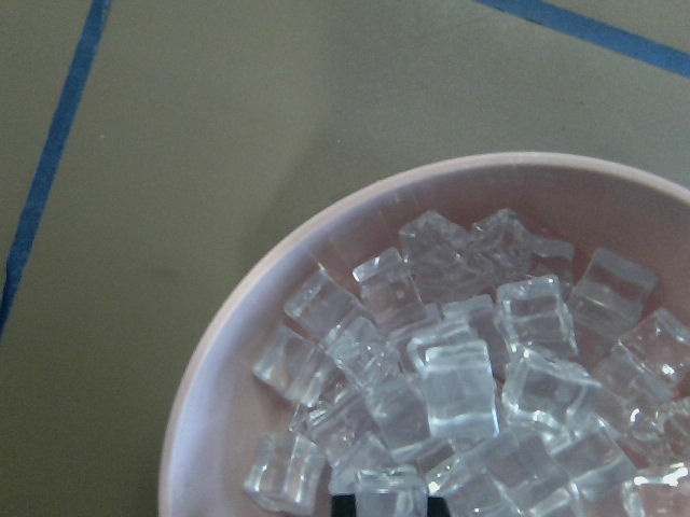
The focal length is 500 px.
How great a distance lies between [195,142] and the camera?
0.235m

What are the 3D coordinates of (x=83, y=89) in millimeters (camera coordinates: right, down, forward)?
(-124, -79, 236)

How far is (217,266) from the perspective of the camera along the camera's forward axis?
23.7 centimetres

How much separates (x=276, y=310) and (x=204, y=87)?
121 millimetres

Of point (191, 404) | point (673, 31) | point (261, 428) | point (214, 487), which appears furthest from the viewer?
point (673, 31)

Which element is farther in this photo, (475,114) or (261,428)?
(475,114)

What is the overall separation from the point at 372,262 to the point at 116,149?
0.139 m

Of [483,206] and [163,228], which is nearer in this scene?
[483,206]

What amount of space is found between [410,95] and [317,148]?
0.049 m

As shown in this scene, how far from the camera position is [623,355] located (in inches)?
7.08

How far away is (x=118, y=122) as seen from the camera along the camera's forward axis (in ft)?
0.773

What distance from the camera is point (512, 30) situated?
0.746 ft

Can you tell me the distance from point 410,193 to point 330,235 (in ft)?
0.088

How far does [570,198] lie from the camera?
6.12 inches

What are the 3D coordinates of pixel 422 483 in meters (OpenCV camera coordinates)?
(0.025, 0.076, 0.167)

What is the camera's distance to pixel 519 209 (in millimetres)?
175

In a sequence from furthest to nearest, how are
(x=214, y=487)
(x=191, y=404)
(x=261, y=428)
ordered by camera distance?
(x=261, y=428), (x=214, y=487), (x=191, y=404)

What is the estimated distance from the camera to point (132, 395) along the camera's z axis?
0.241 meters

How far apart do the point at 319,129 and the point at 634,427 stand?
176 millimetres

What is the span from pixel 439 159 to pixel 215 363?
0.139 meters

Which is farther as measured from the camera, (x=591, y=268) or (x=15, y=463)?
(x=15, y=463)

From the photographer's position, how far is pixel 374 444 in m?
0.177

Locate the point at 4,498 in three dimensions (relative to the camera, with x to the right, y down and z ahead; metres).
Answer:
(-0.170, 0.120, 0.246)
